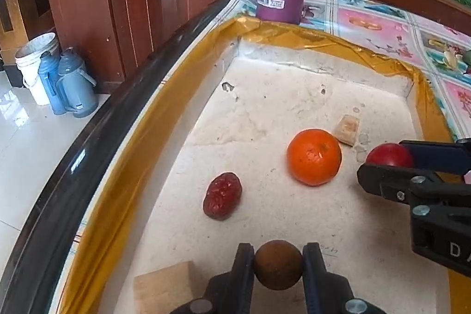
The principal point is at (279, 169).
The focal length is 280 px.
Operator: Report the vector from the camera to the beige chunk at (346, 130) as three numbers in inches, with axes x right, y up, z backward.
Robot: (2.0, 1.4, -7.8)
